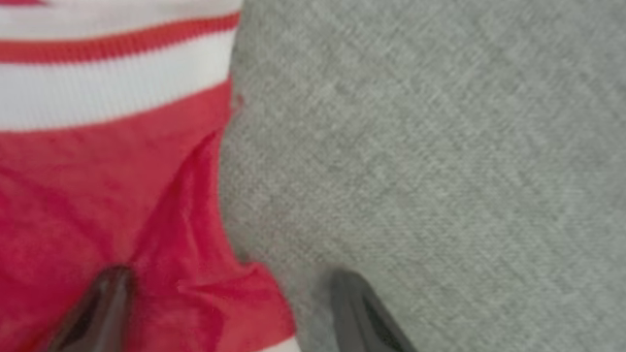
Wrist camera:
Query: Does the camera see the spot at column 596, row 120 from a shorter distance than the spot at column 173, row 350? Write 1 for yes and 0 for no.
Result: 0
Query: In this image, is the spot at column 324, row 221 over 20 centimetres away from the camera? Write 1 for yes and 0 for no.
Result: 0
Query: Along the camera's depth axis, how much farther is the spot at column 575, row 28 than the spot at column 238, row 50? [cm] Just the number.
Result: 2.3
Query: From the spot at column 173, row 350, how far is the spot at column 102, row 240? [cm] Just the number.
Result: 2.4
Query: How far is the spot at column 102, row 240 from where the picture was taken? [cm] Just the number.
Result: 8.5
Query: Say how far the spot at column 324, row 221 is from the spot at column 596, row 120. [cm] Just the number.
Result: 6.0
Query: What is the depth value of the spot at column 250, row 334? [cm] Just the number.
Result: 8.4
